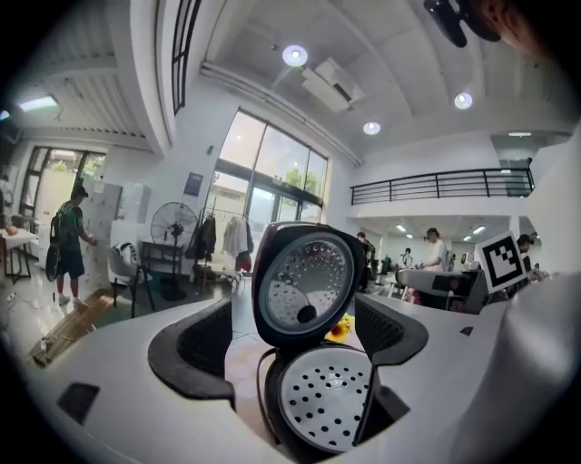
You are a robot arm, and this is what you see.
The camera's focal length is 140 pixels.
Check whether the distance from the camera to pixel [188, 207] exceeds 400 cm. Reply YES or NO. NO
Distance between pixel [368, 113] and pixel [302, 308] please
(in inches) 229.2 in
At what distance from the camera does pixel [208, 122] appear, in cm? 226.7 cm
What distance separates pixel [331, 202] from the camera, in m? 4.573 m
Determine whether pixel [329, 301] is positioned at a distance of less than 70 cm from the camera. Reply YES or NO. YES
